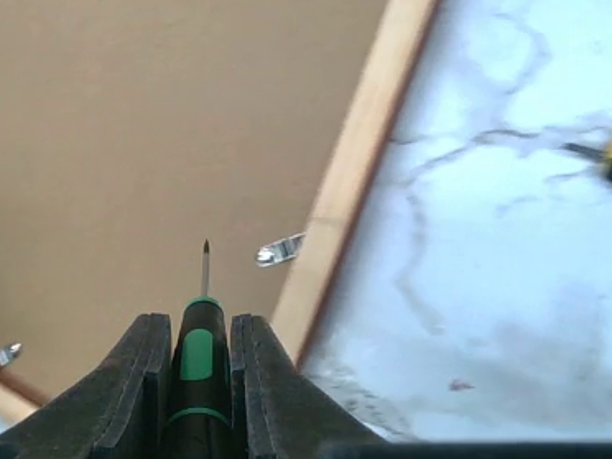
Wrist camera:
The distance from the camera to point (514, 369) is twenty-three centimetres.
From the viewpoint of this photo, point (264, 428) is eight centimetres away.
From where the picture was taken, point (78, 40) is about twenty-eight centimetres away.
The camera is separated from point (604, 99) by twenty-three centimetres.
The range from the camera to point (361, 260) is twenty-five centimetres.
